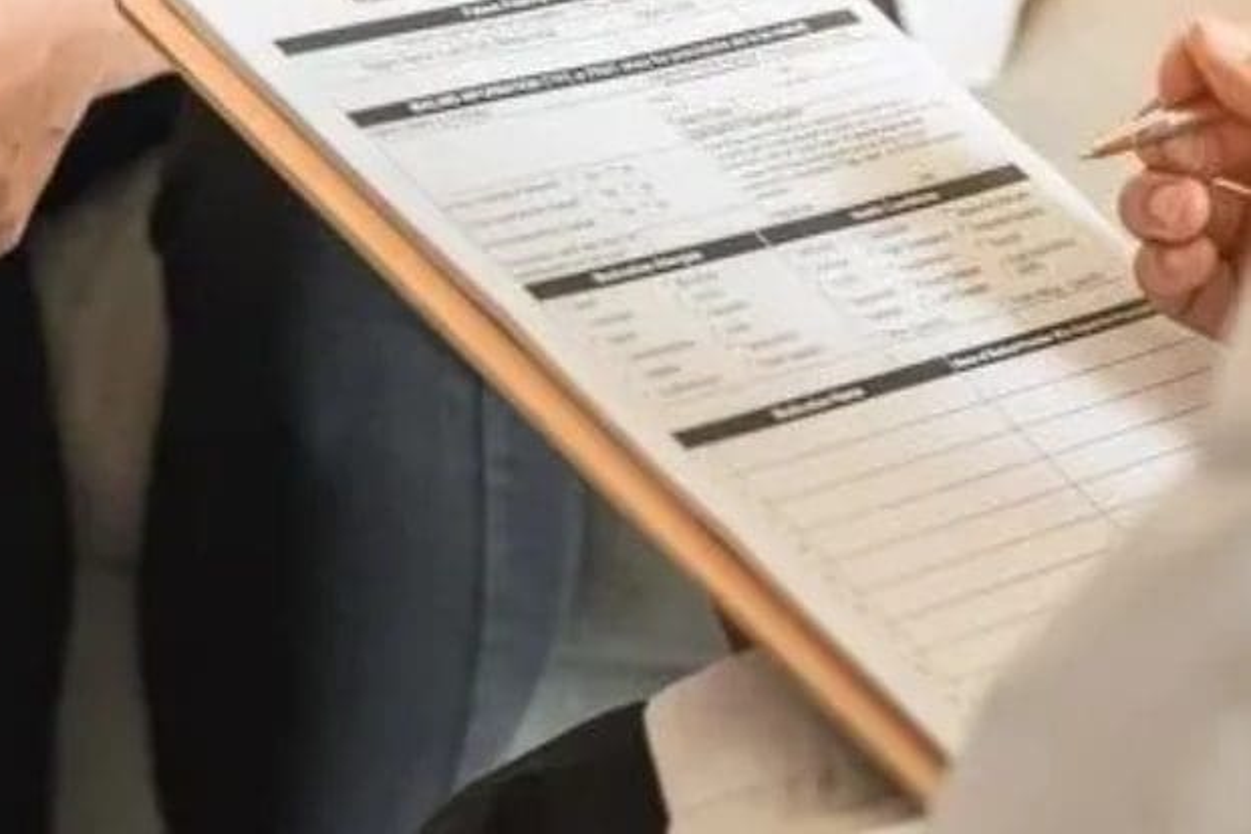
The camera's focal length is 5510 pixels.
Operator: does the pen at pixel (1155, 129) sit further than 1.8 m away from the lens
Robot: Nope
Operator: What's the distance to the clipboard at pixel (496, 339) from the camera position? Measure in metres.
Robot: About 1.33 m
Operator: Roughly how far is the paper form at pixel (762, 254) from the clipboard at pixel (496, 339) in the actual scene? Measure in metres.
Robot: About 0.08 m
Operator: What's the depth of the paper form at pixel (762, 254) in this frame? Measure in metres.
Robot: About 1.37 m
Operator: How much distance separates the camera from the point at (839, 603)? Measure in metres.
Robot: About 1.25 m
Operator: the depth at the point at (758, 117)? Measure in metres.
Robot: About 1.42 m
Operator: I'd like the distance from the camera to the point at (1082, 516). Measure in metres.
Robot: About 1.30 m
